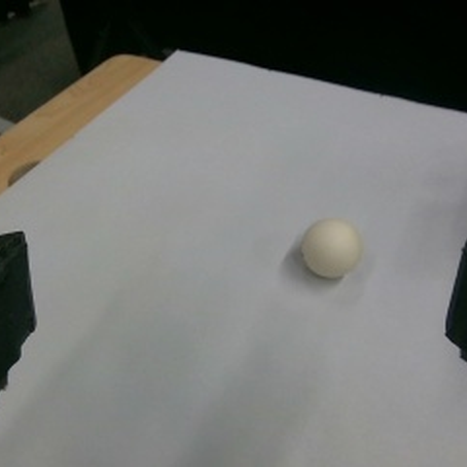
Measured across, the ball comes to thirty-eight millimetres.
